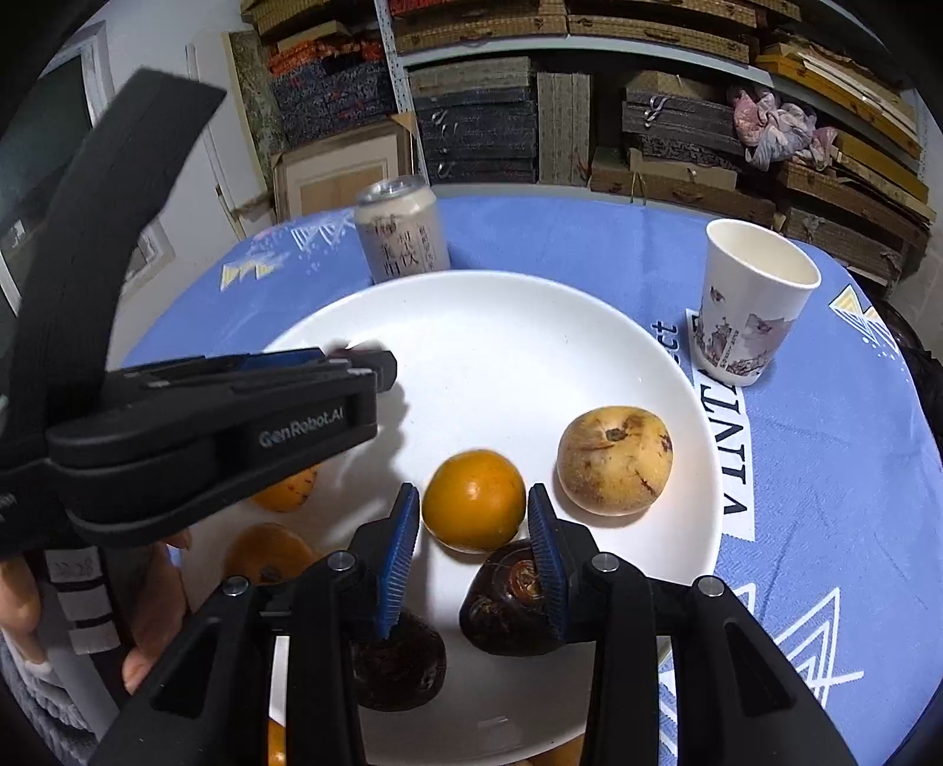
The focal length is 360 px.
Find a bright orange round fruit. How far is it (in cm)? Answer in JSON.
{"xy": [474, 498], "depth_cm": 10.9}
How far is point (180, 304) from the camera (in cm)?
38.1
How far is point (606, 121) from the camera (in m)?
0.856
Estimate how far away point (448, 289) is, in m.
0.226
